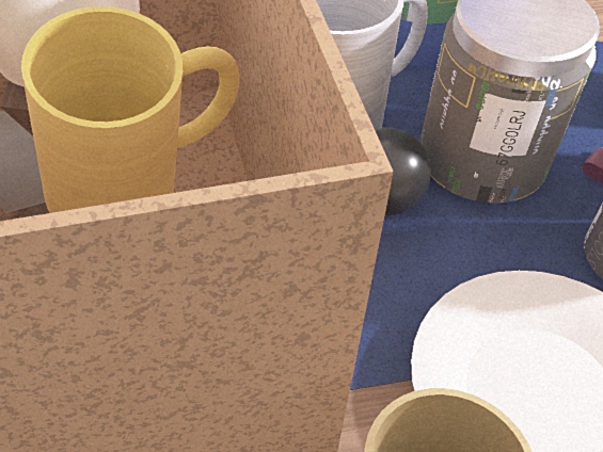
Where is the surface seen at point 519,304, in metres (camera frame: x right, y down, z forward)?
(0.127, 0.046, 0.488)

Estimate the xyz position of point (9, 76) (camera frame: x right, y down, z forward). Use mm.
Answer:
(-147, -75, 398)

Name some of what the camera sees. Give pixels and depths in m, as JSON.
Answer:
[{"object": "plate", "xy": [560, 371], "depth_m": 0.469}, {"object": "jar", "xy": [507, 85], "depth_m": 0.468}, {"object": "mug", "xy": [112, 86], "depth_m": 0.395}]

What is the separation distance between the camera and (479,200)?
1.781 feet

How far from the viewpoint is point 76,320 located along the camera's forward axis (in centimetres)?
28.3

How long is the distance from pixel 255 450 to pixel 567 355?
0.626ft

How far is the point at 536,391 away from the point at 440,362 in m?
0.055

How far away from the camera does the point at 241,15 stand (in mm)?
461

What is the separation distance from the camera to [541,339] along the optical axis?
1.579 ft

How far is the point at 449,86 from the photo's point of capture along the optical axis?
498 mm

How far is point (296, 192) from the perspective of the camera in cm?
26.0

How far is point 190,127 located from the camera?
0.412 m

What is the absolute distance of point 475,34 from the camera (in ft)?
1.528
